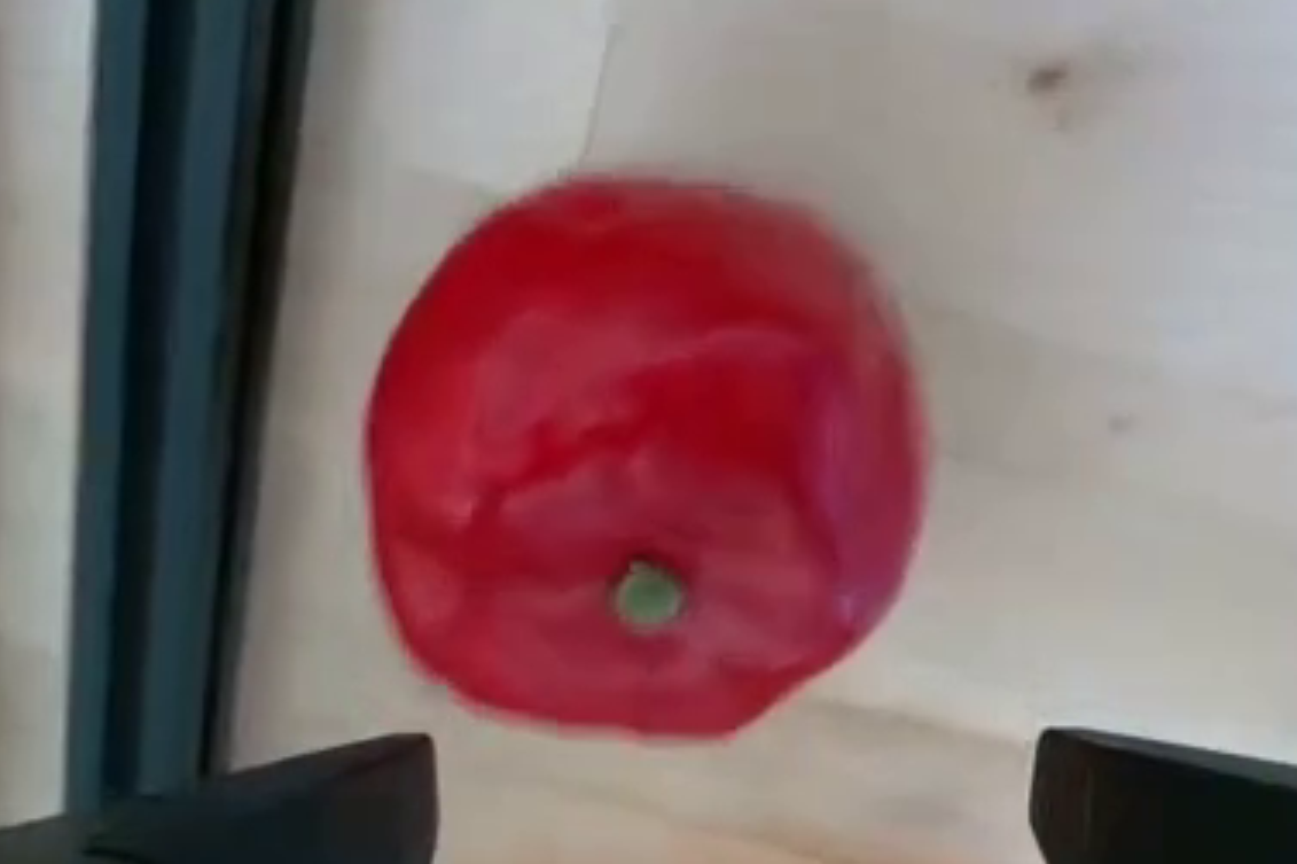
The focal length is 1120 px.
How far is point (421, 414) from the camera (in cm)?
11.5
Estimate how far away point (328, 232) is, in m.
0.16
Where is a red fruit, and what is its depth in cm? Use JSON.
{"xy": [648, 456], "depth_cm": 10.8}
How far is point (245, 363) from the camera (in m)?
0.17
